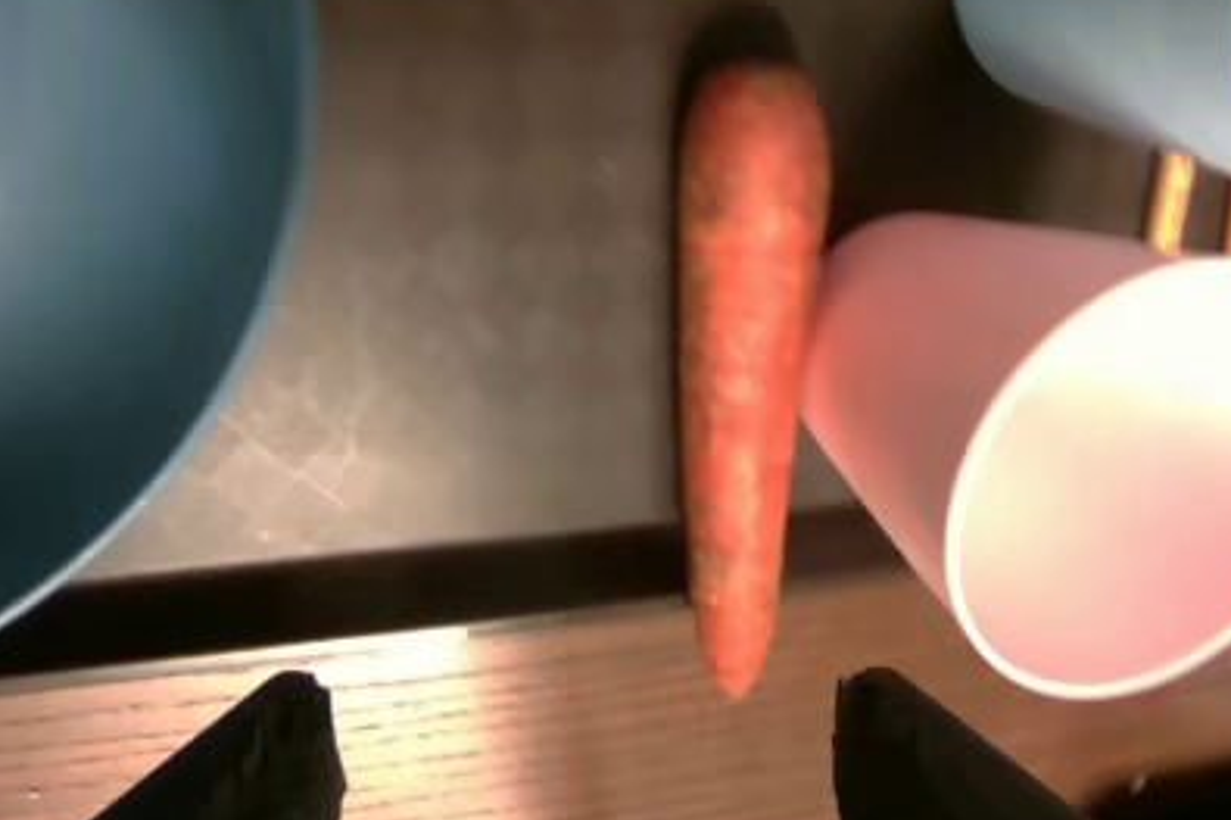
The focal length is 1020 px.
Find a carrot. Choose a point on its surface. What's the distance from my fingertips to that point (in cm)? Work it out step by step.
Where the fingertips would meet: at (564, 727), depth ≈ 9.5 cm
Carrot: at (749, 151), depth ≈ 18.6 cm
Forward = object depth - fingertip depth = 18.6 - 9.5 = 9.1 cm
Right of the fingertips ≈ 3.3 cm
Down from the fingertips ≈ -7.4 cm
Distance = sqrt(forward^2 + right^2 + down^2) = sqrt(9.1^2 + 3.3^2 + (-7.4)^2) = 12.2 cm
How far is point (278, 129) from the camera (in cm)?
15.1
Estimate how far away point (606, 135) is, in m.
0.204
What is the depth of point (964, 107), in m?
0.222
